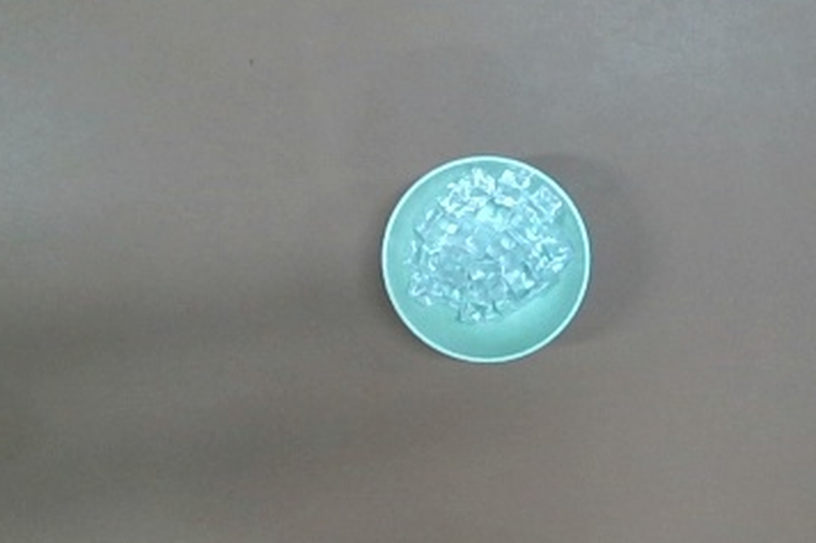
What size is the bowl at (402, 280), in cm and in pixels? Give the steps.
Physical size: about 13.7 cm
Opposite edges: (381, 260), (590, 260)
Apparent size = 590 - 381 = 209 px
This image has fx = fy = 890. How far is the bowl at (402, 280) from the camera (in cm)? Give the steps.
Distance = focal length * physical size / apparent size = 890 * 13.7 / 209 = 58.3 cm
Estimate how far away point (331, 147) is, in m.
0.615
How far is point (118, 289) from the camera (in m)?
0.635
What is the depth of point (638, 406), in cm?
64.5
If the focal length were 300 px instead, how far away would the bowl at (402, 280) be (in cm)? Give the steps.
Distance = focal length * physical size / apparent size = 300 * 13.7 / 209 = 19.7 cm
